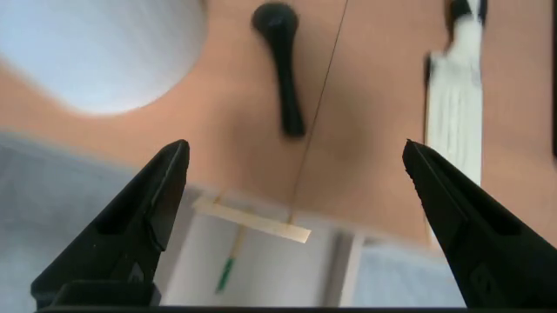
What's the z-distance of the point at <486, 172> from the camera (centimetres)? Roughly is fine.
24

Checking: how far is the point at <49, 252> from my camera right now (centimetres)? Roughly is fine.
95

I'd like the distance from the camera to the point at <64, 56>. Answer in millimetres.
179

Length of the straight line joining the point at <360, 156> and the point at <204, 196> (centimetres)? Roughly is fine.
14

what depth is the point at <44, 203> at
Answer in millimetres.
1002

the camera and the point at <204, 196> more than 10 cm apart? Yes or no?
Yes.

